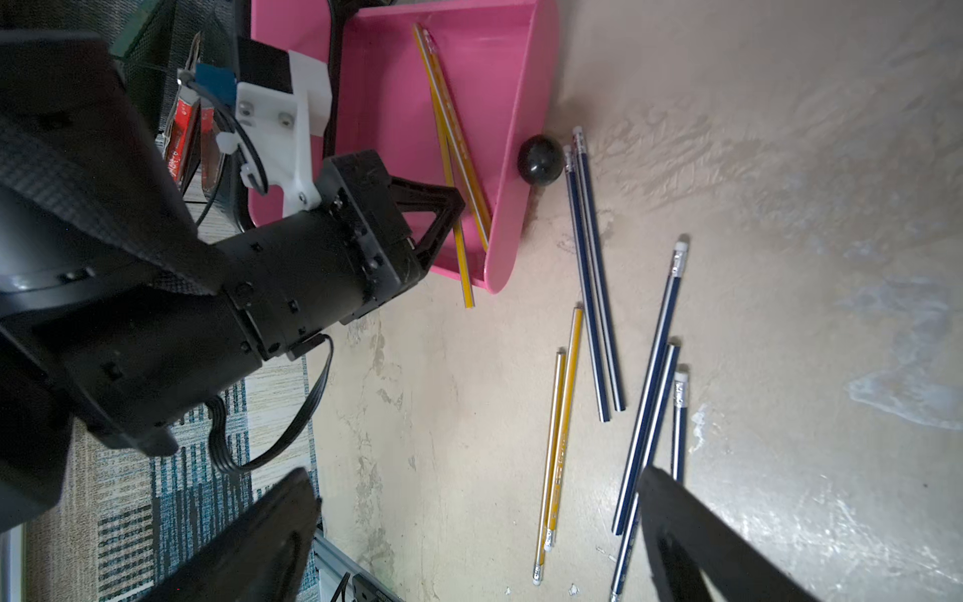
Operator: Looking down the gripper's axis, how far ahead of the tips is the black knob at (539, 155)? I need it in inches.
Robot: 6.7 inches ahead.
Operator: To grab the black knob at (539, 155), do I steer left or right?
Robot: Right, no doubt.
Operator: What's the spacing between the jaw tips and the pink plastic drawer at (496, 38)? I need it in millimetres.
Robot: 288 millimetres from the fingertips.
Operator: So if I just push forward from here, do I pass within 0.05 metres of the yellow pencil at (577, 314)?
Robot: no
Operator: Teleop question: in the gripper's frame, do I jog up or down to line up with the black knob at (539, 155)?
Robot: Move the gripper up.
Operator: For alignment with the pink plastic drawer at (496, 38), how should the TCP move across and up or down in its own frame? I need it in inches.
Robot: It's 0.5 inches right and 5.4 inches up.
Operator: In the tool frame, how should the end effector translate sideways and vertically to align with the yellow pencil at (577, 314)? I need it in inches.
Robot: It's 2.9 inches right and 1.5 inches down.
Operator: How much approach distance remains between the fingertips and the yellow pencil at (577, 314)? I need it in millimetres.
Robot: Around 162 millimetres to go.
